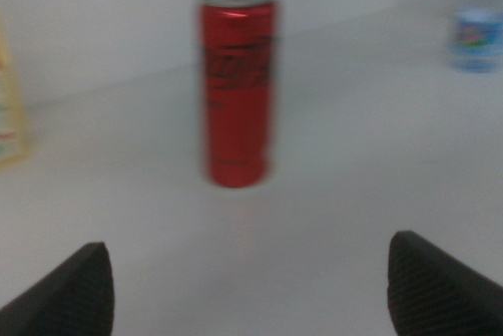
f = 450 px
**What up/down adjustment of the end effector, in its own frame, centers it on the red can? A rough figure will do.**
1 centimeter up.

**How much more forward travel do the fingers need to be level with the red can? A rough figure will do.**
About 21 centimeters.

